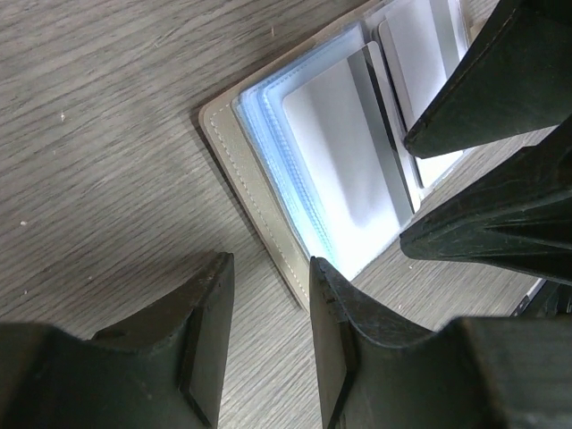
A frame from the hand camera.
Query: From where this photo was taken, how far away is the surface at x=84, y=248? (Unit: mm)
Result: 120 mm
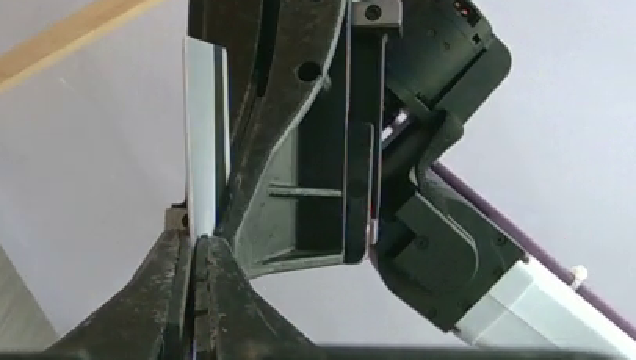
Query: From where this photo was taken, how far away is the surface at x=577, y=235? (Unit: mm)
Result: 715 mm
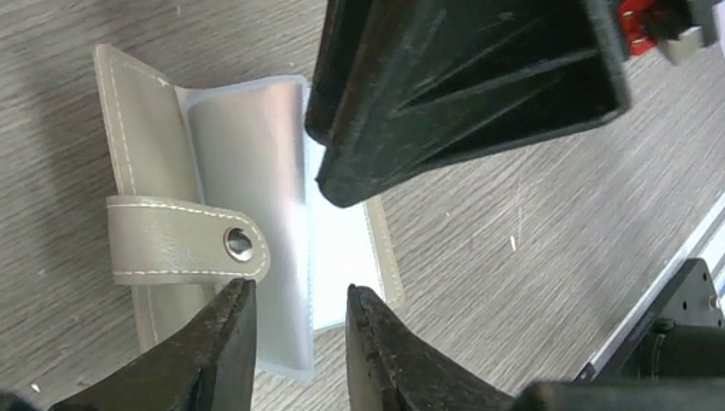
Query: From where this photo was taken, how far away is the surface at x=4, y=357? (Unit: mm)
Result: 181 mm
